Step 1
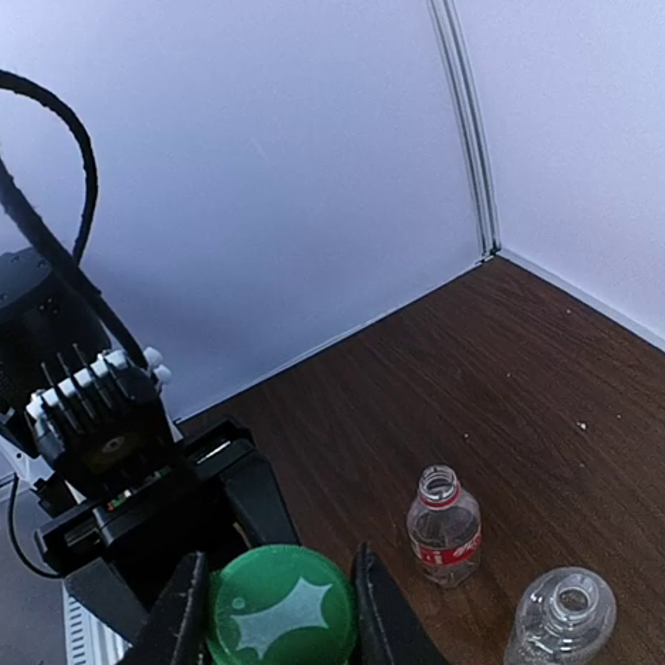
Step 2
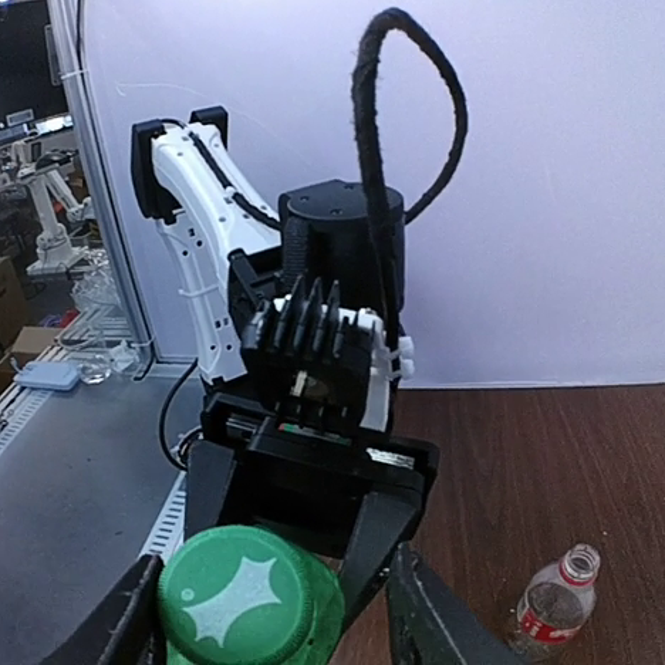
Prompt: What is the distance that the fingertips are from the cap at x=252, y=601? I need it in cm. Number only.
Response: 1.7

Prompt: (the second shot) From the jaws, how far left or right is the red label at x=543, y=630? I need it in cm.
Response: right by 21.5

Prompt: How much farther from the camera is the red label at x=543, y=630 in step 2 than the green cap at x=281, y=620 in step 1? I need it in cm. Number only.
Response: 21.2

